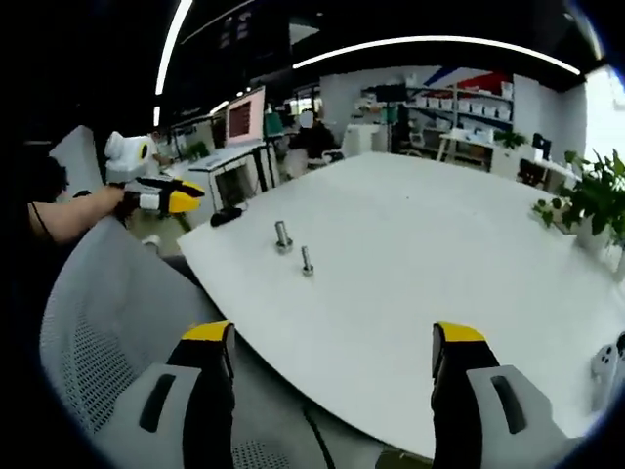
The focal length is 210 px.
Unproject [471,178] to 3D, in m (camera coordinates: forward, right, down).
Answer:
(0.748, 0.669, -0.259)

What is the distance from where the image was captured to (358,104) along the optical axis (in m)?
4.875

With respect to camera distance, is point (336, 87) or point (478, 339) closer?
point (478, 339)

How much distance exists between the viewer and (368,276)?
0.348 metres

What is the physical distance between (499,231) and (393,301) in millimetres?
387

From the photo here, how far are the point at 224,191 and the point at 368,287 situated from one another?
219.5 centimetres

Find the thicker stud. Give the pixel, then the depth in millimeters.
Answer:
(283, 236), 417 millimeters

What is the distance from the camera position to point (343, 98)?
4940 millimetres

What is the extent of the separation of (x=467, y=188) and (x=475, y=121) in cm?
484.0

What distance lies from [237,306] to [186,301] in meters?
0.097

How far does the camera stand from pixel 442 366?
0.068m

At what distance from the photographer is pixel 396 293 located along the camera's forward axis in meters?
0.305

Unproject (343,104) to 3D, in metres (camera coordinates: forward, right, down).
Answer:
(5.031, 0.531, -3.722)

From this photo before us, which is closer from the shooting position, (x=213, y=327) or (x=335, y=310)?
(x=213, y=327)

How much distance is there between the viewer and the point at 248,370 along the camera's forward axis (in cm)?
21.8

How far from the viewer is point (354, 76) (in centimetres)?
456.0

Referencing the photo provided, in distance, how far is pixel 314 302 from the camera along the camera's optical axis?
31.2 cm

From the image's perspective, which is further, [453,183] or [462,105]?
[462,105]
